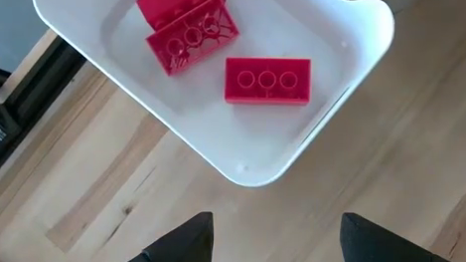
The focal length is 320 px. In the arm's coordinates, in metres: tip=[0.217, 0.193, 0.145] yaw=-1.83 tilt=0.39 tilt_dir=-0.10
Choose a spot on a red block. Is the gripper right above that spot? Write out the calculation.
Red block: pixel (268, 81)
Spot straight below the gripper: (278, 203)
Error right in the picture ≈ -0.007 m
Error up in the picture ≈ 0.095 m
Picture right, in the arm's axes = (cos(yaw), sin(yaw)) = (cos(-1.83), sin(-1.83)) = (-0.256, -0.967)
Picture up, in the arm's axes = (-sin(yaw), cos(yaw)) = (0.967, -0.256)
Move = error right × picture right + error up × picture up = -0.007 × (-0.256, -0.967) + 0.095 × (0.967, -0.256) = (0.094, -0.018) m
Goal = tip + move = (0.217, 0.193) + (0.094, -0.018) = (0.311, 0.175) m
Distance to move = √(0.094² + (-0.018)²) = 0.096 m
Lined up (within 0.02 m)? 0.096 ≥ 0.02, so no
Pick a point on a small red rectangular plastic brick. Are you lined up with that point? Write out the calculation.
Small red rectangular plastic brick: pixel (165, 12)
Spot straight below the gripper: (278, 203)
Error right in the picture ≈ -0.086 m
Error up in the picture ≈ 0.149 m
Picture right, in the arm's axes = (cos(yaw), sin(yaw)) = (cos(-1.83), sin(-1.83)) = (-0.256, -0.967)
Picture up, in the arm's axes = (-sin(yaw), cos(yaw)) = (0.967, -0.256)
Move = error right × picture right + error up × picture up = -0.086 × (-0.256, -0.967) + 0.149 × (0.967, -0.256) = (0.166, 0.045) m
Goal = tip + move = (0.217, 0.193) + (0.166, 0.045) = (0.383, 0.238) m
Distance to move = √(0.166² + 0.045²) = 0.172 m
Lined up (within 0.02 m)? 0.172 ≥ 0.02, so no
